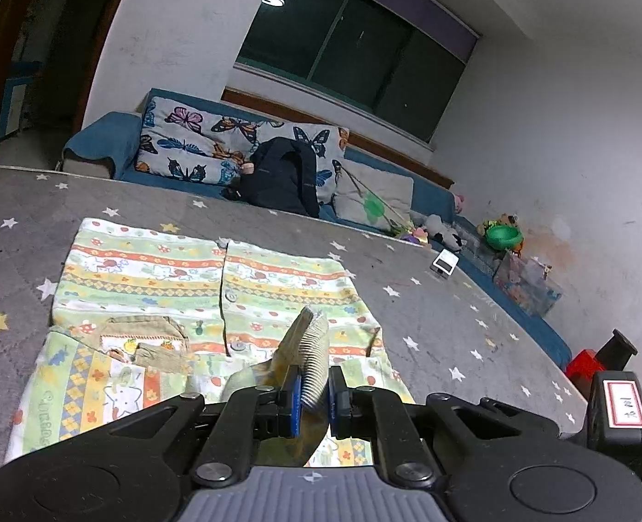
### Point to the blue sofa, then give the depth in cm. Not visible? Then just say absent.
x=129, y=150, 125 cm

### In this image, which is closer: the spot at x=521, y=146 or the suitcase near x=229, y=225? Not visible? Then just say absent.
absent

